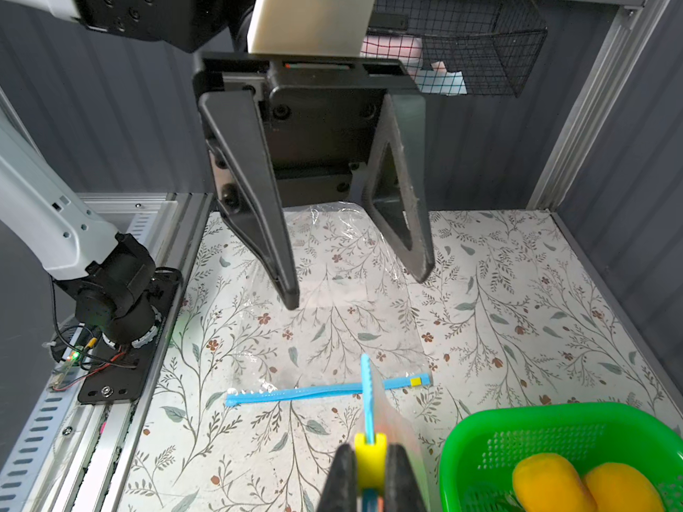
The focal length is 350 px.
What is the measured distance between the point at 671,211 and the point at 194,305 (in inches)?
29.11

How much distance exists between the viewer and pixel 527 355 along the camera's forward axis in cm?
50.0

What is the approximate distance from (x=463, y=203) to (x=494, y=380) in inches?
16.67

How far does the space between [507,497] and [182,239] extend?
61.6 centimetres

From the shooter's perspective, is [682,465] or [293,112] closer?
[293,112]

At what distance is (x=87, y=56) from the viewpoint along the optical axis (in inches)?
22.98

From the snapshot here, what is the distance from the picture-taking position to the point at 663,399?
17.64 inches

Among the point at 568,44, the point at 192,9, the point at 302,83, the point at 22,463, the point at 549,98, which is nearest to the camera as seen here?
the point at 302,83

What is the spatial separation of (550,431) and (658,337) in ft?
1.052

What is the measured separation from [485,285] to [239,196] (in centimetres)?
53.2

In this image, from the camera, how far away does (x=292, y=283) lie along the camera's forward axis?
0.120 meters

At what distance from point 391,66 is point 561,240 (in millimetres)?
646

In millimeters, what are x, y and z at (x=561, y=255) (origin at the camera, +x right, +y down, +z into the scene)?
(424, -1, 640)

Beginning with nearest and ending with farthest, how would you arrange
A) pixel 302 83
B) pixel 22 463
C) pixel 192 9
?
pixel 302 83, pixel 192 9, pixel 22 463

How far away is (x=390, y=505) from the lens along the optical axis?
70 millimetres

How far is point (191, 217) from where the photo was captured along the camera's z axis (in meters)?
0.701

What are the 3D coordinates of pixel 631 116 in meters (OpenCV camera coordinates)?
(0.495, -0.222, 0.558)

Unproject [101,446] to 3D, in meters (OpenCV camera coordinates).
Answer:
(-0.275, 0.207, 0.431)

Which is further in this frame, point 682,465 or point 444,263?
point 444,263

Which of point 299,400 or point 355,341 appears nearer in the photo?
point 299,400

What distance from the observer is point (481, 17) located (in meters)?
0.535

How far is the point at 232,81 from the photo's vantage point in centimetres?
14.6

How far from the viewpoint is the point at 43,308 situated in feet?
1.829
